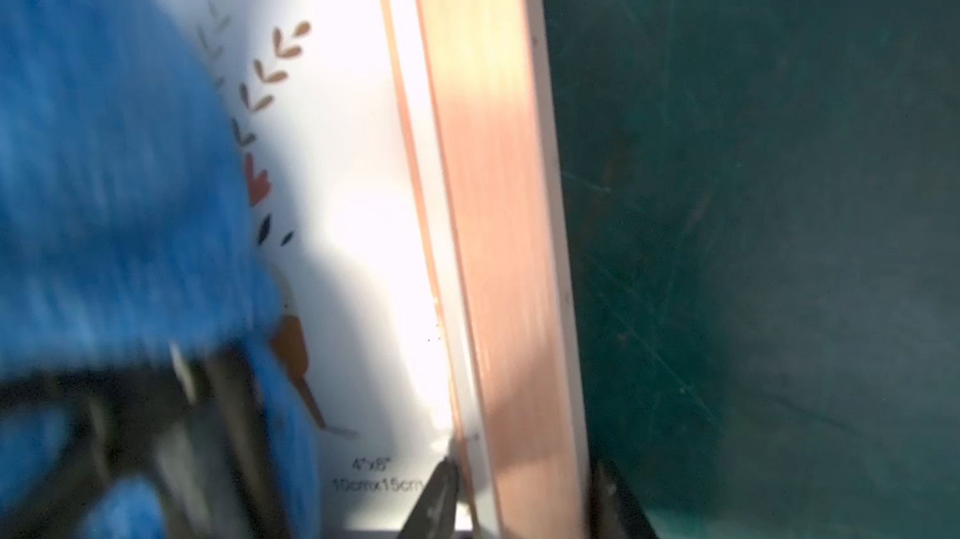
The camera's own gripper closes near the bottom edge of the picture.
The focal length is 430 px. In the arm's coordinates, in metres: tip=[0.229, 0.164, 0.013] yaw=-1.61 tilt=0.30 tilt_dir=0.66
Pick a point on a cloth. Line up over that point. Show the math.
Cloth: at (49, 151)
Where the gripper would land: (510, 510)
Offset right in the image ≈ -0.048 m
Offset up in the image ≈ 0.072 m
Image right, in the arm's axes = (cos(yaw), sin(yaw)) = (cos(-1.61), sin(-1.61)) = (-0.039, -0.999)
Image up, in the arm's axes = (-sin(yaw), cos(yaw)) = (0.999, -0.039)
Move = offset right × image right + offset up × image up = -0.048 × (-0.039, -0.999) + 0.072 × (0.999, -0.039) = (0.074, 0.045) m
New position = tip + move = (0.229, 0.164) + (0.074, 0.045) = (0.303, 0.209) m
Length of the move = √(0.074² + 0.045²) = 0.087 m
Lined up before the move (within 0.02 m)? 0.087 ≥ 0.02, so no
